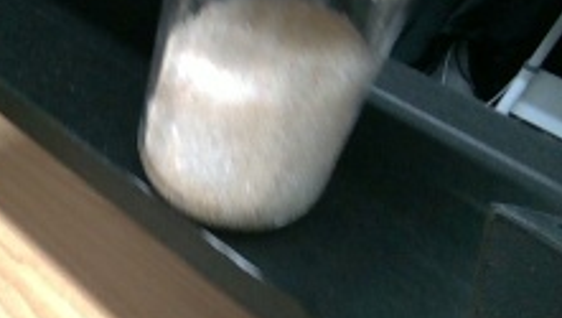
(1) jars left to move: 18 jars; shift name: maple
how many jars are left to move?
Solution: 18 jars
(2) ok so point (446, 6) and point (179, 67), which one is further away from the camera in this shot
Solution: point (446, 6)
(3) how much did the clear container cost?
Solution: can't tell from the photo
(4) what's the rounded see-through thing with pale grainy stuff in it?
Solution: looks like a clear jar or container
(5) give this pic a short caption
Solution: blurry close-up over a dark tray
(6) How much deeper does point (387, 138) sit in the image than point (291, 240) (mm)?
Solution: 65
(7) In terms of depth, which comes first from the camera: the jar at (275, 57) or point (125, 192)?
Solution: jar at (275, 57)
(8) Which lies at a shorter distance from the camera: point (24, 314) or point (100, 54)?
Solution: point (100, 54)
